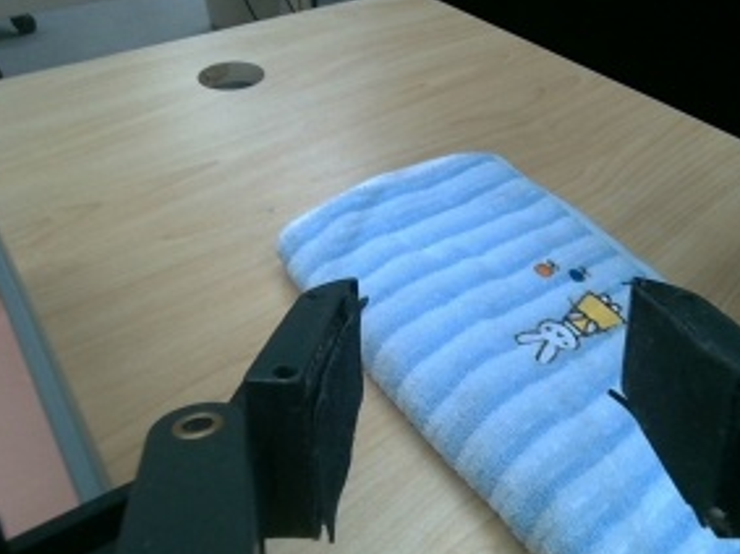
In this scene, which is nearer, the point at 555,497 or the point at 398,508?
the point at 555,497

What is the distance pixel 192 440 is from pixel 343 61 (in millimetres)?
451

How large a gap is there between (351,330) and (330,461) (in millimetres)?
21

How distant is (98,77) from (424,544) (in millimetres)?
417

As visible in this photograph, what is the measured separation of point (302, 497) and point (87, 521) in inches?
0.94

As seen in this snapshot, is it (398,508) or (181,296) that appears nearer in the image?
(398,508)

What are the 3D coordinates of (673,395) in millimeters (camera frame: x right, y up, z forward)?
(45, -18, 79)

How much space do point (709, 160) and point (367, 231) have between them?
0.26 meters

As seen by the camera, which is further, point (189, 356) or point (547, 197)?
point (547, 197)

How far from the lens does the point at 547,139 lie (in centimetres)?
38.5

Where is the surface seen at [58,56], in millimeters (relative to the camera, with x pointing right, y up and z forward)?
(-904, 647, 1785)

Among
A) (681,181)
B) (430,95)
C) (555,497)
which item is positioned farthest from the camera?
(430,95)

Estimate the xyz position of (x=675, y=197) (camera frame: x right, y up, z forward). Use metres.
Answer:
(0.193, 0.051, 0.339)

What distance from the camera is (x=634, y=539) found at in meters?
0.17

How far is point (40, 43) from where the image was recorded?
1.85 metres

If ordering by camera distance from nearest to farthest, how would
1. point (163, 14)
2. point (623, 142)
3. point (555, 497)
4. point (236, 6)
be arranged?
point (555, 497)
point (623, 142)
point (236, 6)
point (163, 14)

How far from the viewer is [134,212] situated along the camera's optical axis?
33.3 cm

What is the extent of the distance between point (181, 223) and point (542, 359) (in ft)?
0.68

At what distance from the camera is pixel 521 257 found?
0.903ft

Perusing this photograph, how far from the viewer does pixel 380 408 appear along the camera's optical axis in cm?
23.6

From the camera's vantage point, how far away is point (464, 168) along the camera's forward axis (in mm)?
319

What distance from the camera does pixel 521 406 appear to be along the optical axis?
20.9cm

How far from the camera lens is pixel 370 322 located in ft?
0.81
